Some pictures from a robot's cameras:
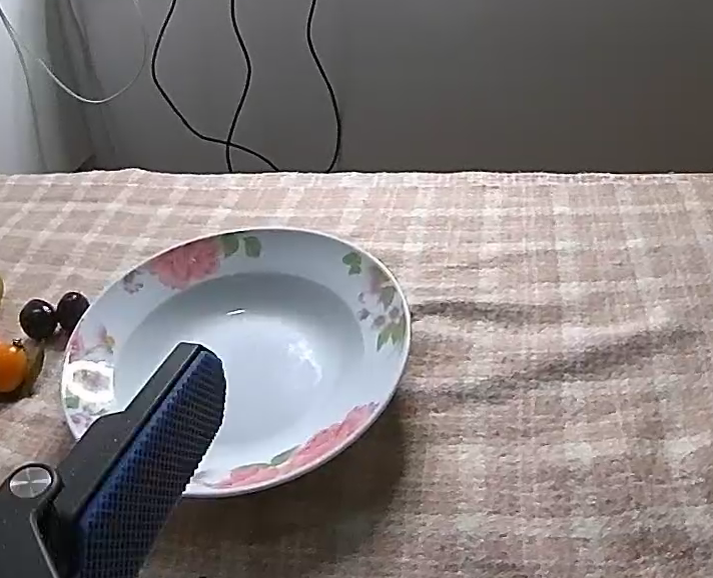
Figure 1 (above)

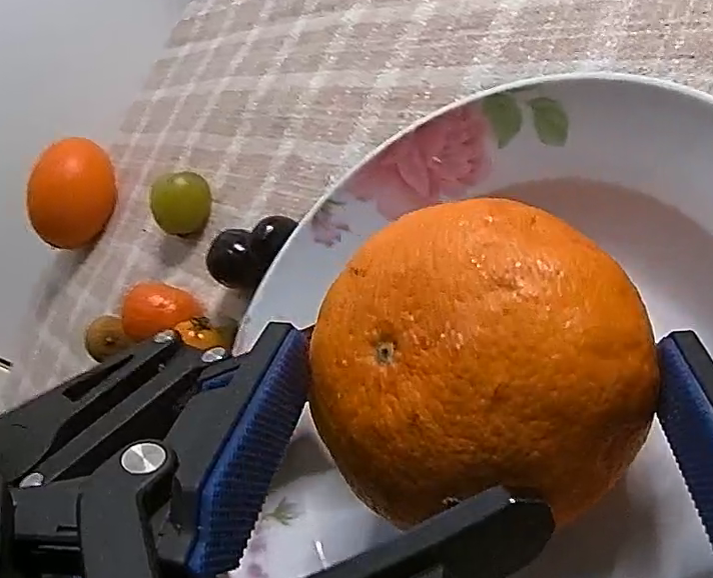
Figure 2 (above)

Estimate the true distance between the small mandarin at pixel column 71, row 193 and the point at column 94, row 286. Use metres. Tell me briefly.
~0.063m
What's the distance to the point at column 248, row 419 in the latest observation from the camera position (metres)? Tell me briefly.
0.094m from the camera.
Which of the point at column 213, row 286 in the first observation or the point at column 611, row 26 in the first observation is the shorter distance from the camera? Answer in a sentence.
The point at column 213, row 286 in the first observation is the nearer one.
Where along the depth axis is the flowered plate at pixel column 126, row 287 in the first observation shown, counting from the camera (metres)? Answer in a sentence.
The depth is 0.333m.
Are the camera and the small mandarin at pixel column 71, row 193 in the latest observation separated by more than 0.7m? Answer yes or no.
no
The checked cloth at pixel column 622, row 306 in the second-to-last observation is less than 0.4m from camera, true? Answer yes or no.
yes
